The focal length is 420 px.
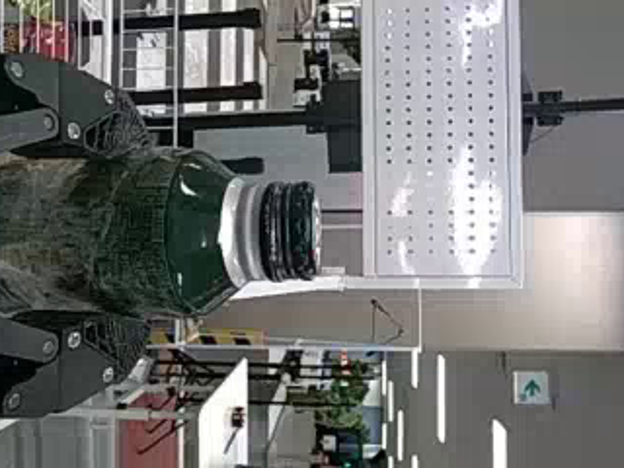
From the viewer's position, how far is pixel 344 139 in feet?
4.75

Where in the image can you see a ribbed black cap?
[289,233]

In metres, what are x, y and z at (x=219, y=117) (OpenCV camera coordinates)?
(-0.319, -0.398, 1.434)

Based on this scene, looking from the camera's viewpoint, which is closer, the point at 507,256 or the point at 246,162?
the point at 507,256

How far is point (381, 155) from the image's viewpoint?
526mm

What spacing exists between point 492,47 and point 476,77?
4.6 centimetres

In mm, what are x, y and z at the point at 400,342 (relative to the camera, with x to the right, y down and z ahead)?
(404, 496, 1948)

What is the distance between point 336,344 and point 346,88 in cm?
112.4

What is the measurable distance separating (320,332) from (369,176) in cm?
158.6

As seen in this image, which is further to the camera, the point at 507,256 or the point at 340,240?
the point at 340,240

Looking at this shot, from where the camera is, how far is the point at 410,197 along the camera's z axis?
1.708 ft

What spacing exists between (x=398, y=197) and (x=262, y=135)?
1.84 meters

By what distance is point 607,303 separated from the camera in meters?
1.88

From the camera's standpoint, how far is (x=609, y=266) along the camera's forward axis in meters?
1.91

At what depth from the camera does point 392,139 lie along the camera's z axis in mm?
529

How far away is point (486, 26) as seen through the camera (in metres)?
0.55

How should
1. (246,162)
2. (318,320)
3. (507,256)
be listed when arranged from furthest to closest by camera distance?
1. (318,320)
2. (246,162)
3. (507,256)

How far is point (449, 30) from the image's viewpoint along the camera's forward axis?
1.801ft

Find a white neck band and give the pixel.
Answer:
(240, 233)
